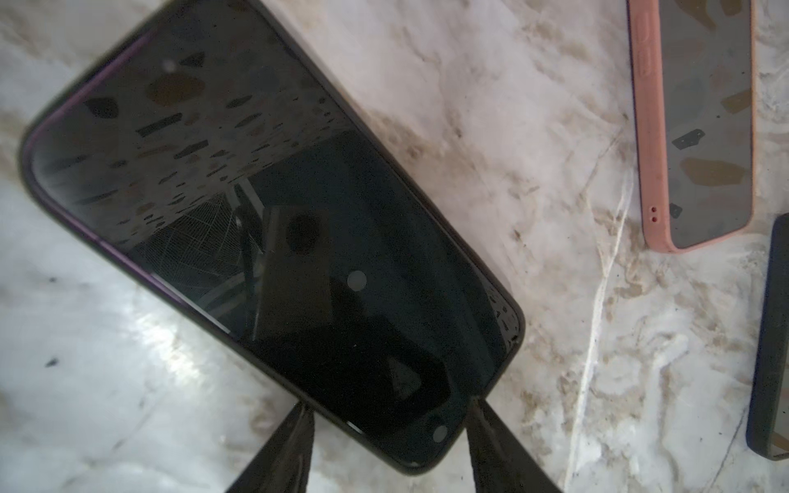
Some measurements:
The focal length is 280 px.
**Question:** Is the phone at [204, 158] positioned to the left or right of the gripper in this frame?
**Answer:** Left.

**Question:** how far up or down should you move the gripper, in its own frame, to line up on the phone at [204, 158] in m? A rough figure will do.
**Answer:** 0.08 meters up.

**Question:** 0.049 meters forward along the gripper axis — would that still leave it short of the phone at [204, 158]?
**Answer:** Nope.

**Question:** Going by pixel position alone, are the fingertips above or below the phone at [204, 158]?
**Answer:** Below.

